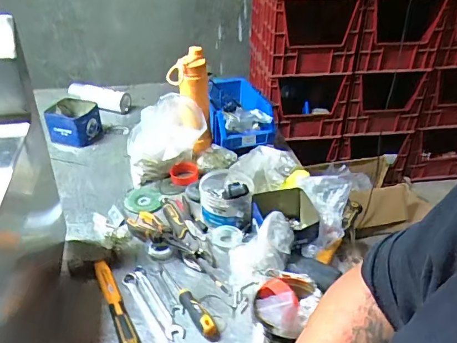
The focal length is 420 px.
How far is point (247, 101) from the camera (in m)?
1.152
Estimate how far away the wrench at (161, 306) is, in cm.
74.5
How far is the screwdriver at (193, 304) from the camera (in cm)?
74.0
